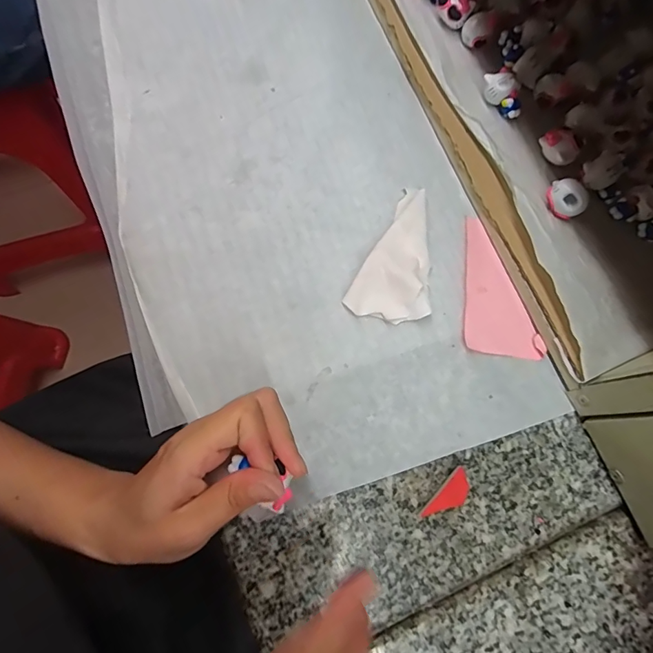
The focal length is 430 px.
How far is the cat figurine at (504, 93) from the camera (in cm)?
31.5
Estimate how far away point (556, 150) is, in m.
0.299
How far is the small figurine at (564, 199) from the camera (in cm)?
29.6
